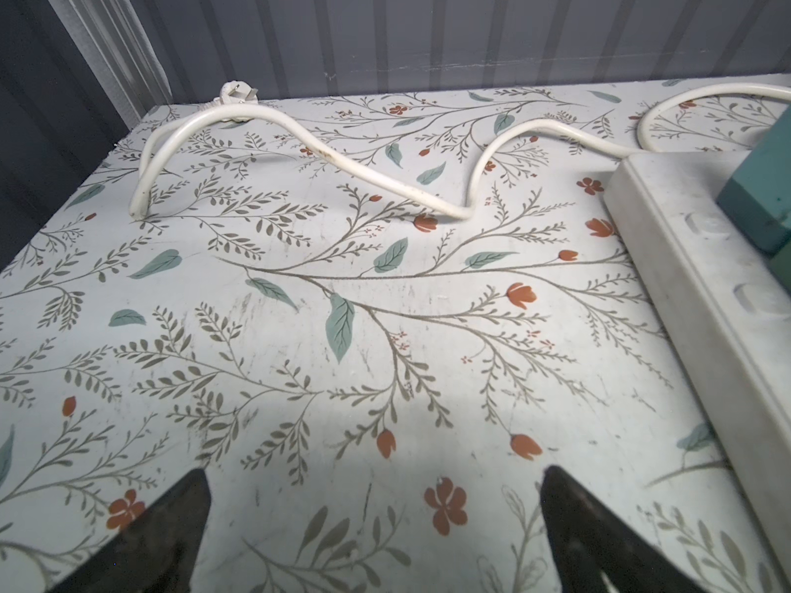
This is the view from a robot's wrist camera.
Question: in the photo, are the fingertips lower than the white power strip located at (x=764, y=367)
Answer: Yes.

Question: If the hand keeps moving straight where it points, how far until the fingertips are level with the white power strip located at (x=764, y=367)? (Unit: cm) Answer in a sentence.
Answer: Counting only the direction the gripper points, the white power strip located at (x=764, y=367) is ahead of the jaw tips by 3.3 centimetres.

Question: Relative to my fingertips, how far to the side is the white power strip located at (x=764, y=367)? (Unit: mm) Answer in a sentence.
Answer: The sideways correction needed to align the end effector with the white power strip located at (x=764, y=367) is 140 millimetres right.

